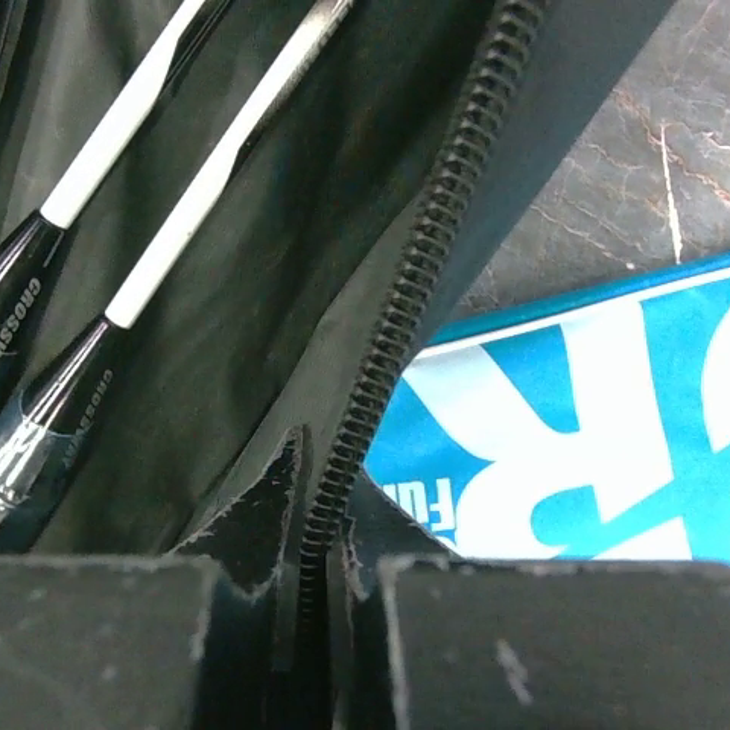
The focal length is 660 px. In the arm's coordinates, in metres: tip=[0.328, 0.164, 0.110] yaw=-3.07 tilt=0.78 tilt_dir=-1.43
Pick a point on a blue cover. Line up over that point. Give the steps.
Blue cover: at (709, 411)
Where the gripper would land: (335, 385)
Gap right in the image ≈ 0.130 m
Gap up in the image ≈ -0.006 m
Image right, in the arm's axes = (cos(yaw), sin(yaw)) = (cos(-3.07), sin(-3.07)) = (-0.997, -0.072)
Image up, in the arm's axes = (-sin(yaw), cos(yaw)) = (0.072, -0.997)
Move = gap right × image right + gap up × image up = 0.130 × (-0.997, -0.072) + (-0.006) × (0.072, -0.997) = (-0.130, -0.003) m
Target = tip + move = (0.328, 0.164) + (-0.130, -0.003) = (0.198, 0.161) m
Distance to move = √((-0.130)² + (-0.003)²) = 0.130 m
Lined up to begin with (within 0.02 m)? 0.130 ≥ 0.02, so no
